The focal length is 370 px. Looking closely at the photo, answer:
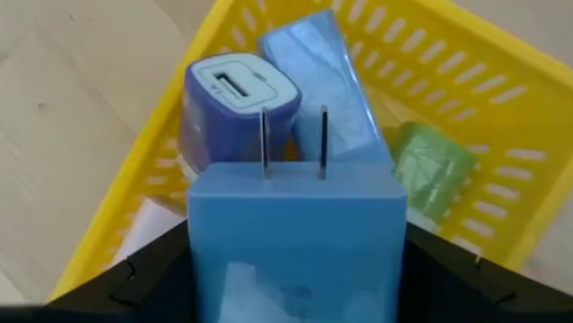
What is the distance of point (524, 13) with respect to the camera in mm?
160

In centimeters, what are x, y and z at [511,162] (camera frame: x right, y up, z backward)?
(7.4, 0.0, -12.8)

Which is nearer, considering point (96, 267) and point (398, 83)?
point (96, 267)

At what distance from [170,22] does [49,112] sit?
70 mm

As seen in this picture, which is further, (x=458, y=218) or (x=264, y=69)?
(x=458, y=218)

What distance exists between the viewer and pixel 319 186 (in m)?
0.079

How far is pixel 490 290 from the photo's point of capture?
6.4 centimetres

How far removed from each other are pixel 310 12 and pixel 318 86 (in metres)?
0.039

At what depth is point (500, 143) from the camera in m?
0.136

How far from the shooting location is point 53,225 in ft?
0.542

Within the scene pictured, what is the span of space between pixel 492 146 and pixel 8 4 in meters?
0.215

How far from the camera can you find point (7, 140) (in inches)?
6.46

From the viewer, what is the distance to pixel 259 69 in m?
0.100

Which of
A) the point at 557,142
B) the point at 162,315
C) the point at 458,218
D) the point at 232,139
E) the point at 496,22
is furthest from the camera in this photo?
the point at 496,22

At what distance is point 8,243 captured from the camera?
0.544ft

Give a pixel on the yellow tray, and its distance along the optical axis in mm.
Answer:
[571,110], 113 mm

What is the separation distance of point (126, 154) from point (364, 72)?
11.0cm

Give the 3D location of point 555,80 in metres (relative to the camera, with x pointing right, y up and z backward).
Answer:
(0.074, 0.022, -0.108)

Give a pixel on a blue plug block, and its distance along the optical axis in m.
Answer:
(294, 252), 0.075 m
